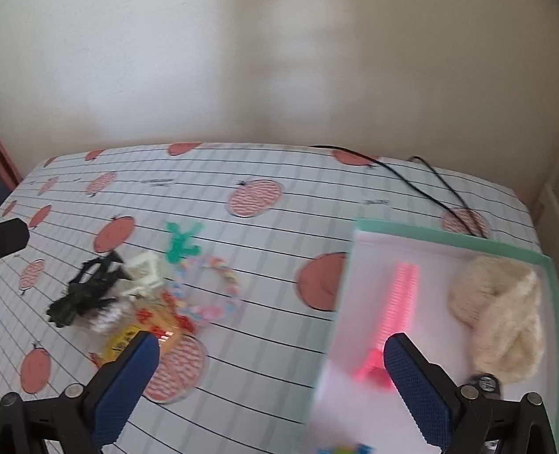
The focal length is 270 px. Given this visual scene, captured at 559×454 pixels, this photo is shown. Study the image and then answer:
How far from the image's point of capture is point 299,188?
299mm

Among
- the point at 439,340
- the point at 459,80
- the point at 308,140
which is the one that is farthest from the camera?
the point at 308,140

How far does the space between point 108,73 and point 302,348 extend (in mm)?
532

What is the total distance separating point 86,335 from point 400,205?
13.44 inches

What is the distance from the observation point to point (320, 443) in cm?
12.7

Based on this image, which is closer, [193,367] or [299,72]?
[193,367]

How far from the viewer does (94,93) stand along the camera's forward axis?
40.5cm

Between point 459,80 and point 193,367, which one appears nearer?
point 193,367

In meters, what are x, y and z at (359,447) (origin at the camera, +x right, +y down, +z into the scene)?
(0.051, 0.133, 0.120)

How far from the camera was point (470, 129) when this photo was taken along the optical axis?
298 millimetres

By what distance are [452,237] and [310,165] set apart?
0.602 ft

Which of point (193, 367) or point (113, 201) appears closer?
point (193, 367)

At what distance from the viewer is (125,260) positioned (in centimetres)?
25.5

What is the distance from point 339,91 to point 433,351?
0.330 meters

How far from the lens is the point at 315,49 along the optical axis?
304 mm

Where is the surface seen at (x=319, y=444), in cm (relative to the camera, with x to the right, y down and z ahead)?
(2.6, 13.3, 12.6)

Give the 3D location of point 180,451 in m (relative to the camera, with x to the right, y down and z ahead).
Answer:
(-0.068, 0.152, 0.129)

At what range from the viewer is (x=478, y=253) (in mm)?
204

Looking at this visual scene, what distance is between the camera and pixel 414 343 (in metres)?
0.166

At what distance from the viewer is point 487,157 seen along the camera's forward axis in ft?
1.016

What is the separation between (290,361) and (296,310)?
0.135ft

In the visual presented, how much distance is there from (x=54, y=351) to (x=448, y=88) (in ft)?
1.812

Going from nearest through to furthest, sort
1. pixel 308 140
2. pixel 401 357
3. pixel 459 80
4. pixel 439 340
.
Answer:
pixel 401 357 < pixel 439 340 < pixel 459 80 < pixel 308 140
